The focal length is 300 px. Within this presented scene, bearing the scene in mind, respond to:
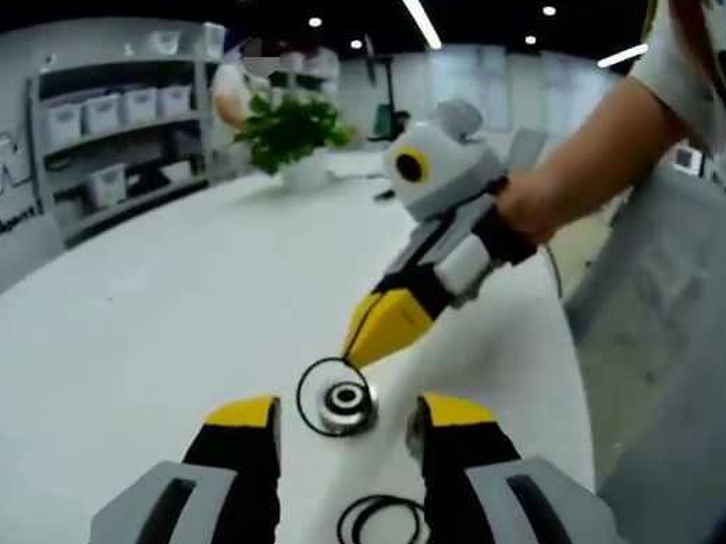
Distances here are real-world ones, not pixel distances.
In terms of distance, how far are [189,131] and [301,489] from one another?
3.081 meters

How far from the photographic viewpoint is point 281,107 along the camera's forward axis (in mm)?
721

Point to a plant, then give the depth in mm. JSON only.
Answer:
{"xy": [287, 131], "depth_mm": 722}

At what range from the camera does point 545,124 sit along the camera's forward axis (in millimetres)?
3796

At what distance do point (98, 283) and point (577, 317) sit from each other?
2.446 feet

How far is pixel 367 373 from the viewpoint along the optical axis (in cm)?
22.6

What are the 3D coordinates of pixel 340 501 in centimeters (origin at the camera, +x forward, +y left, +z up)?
(13.2, 1.1, -13.2)

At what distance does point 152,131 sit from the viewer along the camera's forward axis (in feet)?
6.362

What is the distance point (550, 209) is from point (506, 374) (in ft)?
0.445

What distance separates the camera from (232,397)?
202 mm

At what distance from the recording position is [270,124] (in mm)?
704

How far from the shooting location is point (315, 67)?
344.1 centimetres

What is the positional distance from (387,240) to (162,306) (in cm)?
35.0

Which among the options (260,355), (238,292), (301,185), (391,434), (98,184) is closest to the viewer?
(391,434)

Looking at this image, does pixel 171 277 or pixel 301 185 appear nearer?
pixel 171 277

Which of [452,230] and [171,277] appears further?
[171,277]

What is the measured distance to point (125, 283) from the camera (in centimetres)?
38.4

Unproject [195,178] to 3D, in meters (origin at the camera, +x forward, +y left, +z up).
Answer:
(2.113, 1.405, 0.782)
